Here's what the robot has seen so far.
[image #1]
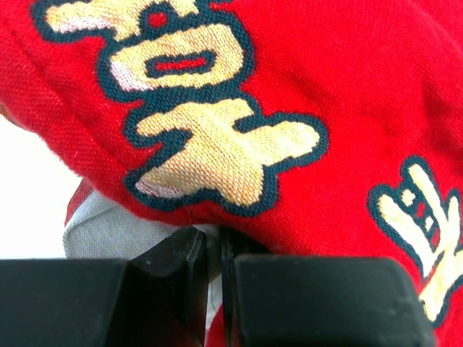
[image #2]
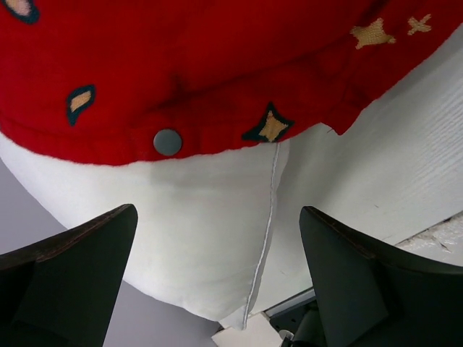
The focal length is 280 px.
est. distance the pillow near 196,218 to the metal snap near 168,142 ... 6.6 cm.
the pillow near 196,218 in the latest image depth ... 18.8 cm.
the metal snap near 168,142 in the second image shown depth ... 14.1 cm.
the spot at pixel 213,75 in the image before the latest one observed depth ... 8.9 cm.
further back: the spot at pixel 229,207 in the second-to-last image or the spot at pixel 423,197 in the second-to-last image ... The spot at pixel 423,197 in the second-to-last image.
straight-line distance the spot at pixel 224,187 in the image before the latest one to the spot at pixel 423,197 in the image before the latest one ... 8.4 cm.
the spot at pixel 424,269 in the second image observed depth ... 6.0 cm.
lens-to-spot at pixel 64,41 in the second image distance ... 12.2 cm.
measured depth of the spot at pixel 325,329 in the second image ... 11.0 cm.
